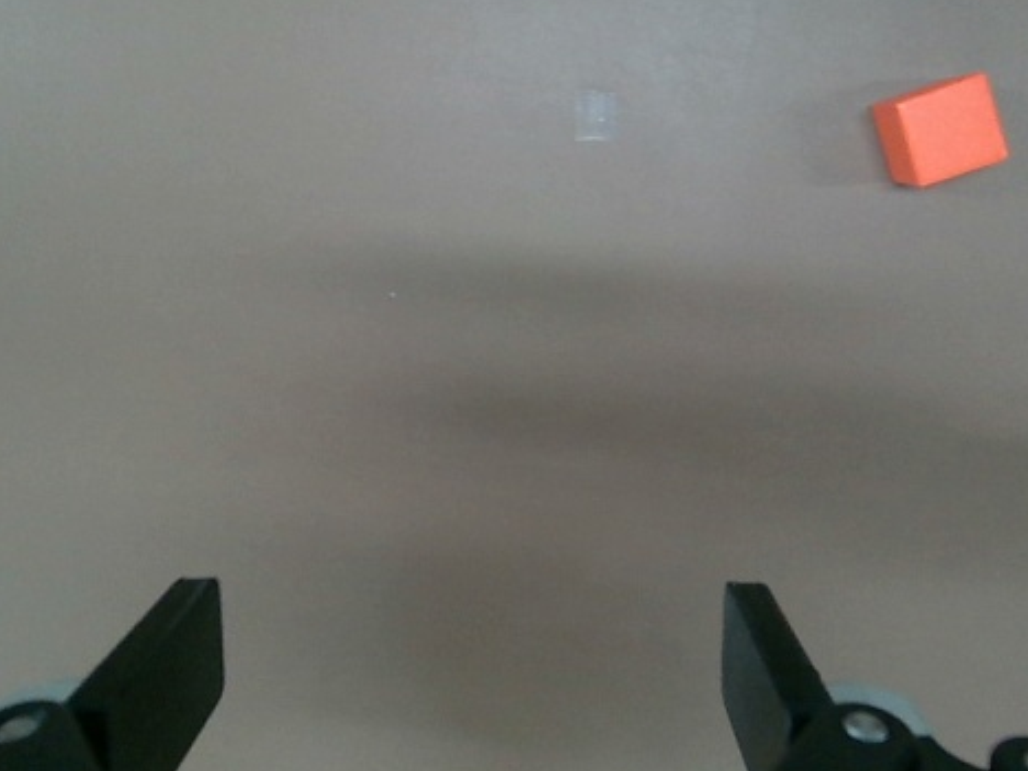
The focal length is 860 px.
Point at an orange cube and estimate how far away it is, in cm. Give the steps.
Location: (941, 131)
Edges: (927, 89), (954, 175)
Apparent size = √((954 - 927)² + (175 - 89)²) = 90 px
True size ≈ 5.0 cm
Distance = focal length × true size / apparent size = 860 × 5.0 / 90 = 47.8 cm
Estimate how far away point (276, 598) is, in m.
0.606
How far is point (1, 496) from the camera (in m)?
0.616
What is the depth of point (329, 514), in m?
0.590
